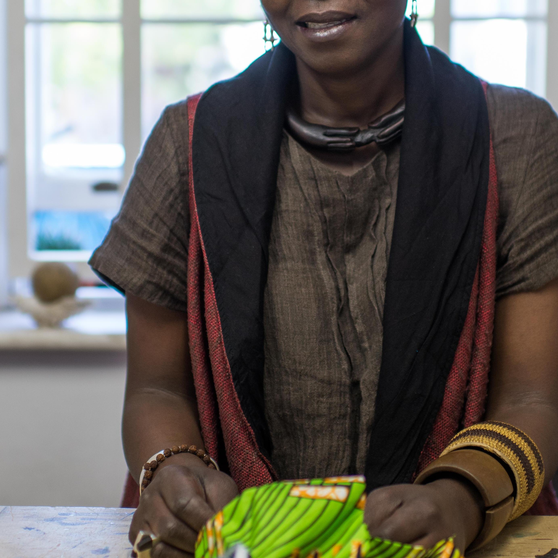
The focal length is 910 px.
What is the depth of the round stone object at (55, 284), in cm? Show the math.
Endpoints: (31, 282), (79, 282)
Real span: about 12.6 cm
Span in pixels = 79 - 31 = 48 px
Distance = focal length * real span / span in pixels = 910 * 12.6 / 48 = 238.9 cm
